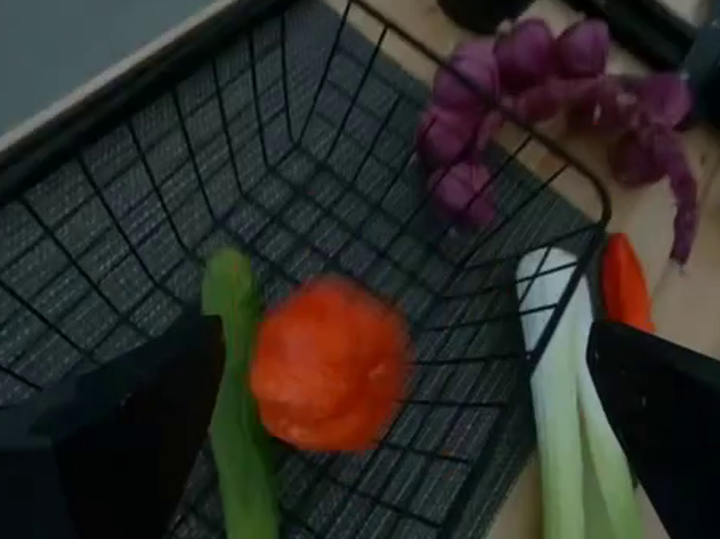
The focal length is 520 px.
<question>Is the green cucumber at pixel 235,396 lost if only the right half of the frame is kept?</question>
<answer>yes</answer>
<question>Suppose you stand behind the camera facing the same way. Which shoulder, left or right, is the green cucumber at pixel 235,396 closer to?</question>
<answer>left</answer>
